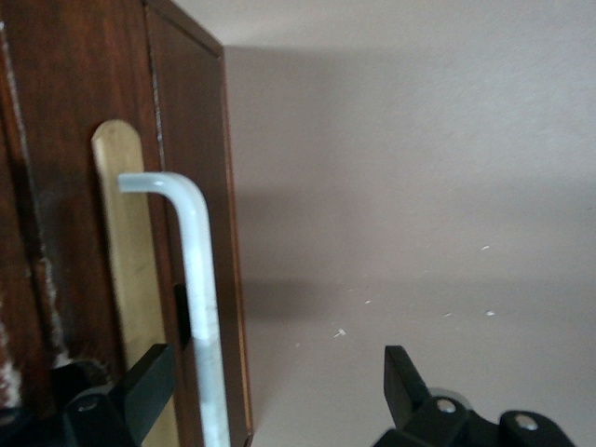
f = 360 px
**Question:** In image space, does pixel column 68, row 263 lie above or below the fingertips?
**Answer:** above

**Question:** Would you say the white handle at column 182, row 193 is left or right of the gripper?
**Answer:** left

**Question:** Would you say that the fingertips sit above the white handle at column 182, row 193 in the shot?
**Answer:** no

